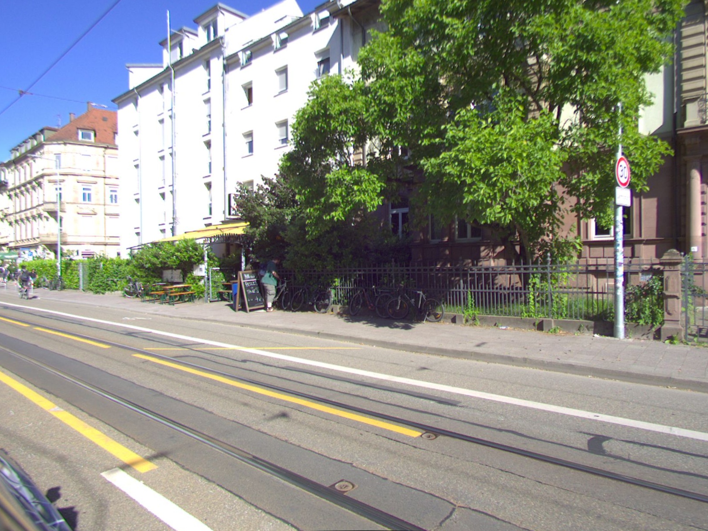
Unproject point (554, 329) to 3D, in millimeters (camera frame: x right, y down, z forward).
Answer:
(4350, 1349, 9437)

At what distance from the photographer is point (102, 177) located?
53.3m

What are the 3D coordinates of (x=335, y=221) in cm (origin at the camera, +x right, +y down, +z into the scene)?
(-55, -127, 1334)

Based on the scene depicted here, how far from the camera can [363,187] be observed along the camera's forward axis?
10.7m

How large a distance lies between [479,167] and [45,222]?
5832 cm

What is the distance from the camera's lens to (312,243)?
14272 millimetres

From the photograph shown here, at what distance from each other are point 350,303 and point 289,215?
266 inches

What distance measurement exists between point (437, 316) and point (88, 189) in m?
54.3

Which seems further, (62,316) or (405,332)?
(62,316)

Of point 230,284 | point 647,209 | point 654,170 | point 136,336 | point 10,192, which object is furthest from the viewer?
point 10,192

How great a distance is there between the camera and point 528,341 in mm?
8706

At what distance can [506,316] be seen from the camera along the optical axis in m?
10.5

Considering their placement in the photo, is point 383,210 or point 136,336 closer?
point 136,336

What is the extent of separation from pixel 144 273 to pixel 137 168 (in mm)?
18290

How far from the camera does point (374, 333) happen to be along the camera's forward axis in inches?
403

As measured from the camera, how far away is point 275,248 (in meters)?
16.7

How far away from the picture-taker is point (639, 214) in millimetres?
13532

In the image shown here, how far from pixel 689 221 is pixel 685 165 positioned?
1.60 m

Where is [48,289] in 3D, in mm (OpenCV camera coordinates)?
(-20611, 1544, 30590)

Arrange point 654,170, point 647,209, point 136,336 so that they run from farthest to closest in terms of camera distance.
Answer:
point 647,209 → point 136,336 → point 654,170

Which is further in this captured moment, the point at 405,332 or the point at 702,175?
the point at 702,175

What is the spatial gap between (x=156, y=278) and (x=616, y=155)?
775 inches

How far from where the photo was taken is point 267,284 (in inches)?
588
